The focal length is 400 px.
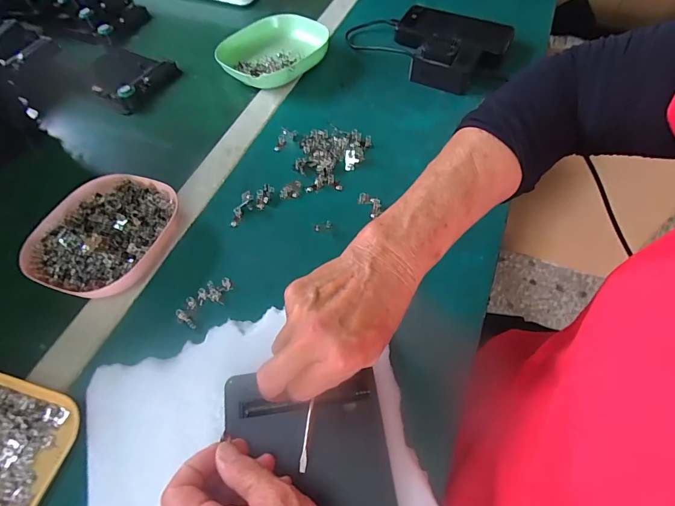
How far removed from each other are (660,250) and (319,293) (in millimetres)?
227

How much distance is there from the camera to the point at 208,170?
0.453 meters

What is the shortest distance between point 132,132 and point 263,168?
186 mm

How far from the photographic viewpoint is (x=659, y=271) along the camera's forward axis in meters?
0.255

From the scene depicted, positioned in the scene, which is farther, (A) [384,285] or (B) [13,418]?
(B) [13,418]

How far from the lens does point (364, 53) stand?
564 mm

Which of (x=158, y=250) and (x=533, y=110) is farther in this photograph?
(x=158, y=250)

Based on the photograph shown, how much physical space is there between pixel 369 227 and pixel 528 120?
0.464ft

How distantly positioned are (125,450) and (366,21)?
24.42 inches

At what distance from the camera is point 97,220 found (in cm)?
38.3

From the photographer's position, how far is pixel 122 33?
60.8 centimetres

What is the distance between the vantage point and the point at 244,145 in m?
0.477

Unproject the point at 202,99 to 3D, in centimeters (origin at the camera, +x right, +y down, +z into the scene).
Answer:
(-18.4, -20.9, 54.7)

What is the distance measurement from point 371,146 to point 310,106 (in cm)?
10.0

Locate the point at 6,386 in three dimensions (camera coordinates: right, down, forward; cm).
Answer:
(-26.5, 10.7, 32.2)

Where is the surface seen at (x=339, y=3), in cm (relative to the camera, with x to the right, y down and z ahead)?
(0.2, -40.3, 65.0)

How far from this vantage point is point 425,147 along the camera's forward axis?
18.95 inches

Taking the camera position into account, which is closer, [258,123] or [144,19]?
[258,123]

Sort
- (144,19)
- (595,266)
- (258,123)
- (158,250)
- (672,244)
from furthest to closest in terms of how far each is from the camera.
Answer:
(595,266), (144,19), (258,123), (158,250), (672,244)

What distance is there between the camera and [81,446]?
30.1 cm

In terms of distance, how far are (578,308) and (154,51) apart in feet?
3.883

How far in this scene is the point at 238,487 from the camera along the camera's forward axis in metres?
0.239

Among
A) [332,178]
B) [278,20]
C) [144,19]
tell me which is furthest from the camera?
[144,19]
